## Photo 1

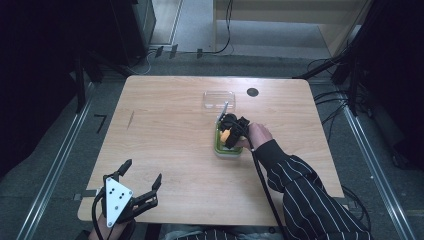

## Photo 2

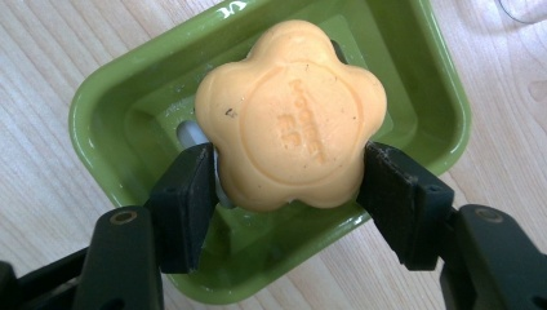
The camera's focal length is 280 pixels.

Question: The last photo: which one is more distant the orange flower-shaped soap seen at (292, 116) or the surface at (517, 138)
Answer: the surface at (517, 138)

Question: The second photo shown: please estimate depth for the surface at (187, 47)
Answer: 86 mm

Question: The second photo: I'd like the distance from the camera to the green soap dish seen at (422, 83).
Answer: 103 mm

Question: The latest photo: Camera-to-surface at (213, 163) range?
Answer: 84 mm

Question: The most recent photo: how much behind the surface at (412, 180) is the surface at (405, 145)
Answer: 48 mm

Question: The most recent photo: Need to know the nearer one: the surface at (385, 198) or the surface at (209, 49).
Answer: the surface at (385, 198)

